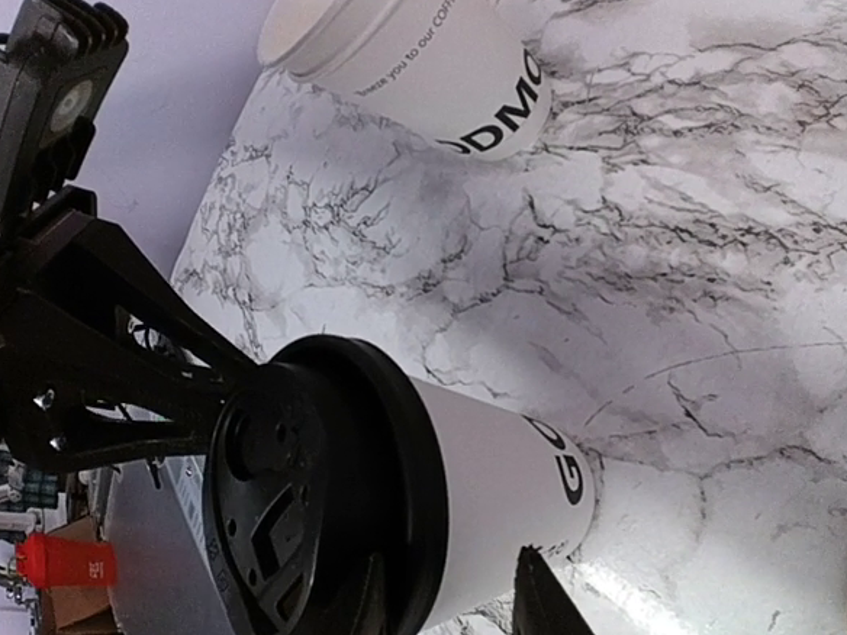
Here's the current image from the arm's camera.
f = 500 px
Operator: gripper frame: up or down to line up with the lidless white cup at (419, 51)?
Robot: Up.
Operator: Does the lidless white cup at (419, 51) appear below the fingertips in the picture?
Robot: No.
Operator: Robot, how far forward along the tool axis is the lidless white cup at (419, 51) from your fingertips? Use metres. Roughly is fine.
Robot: Roughly 0.14m.
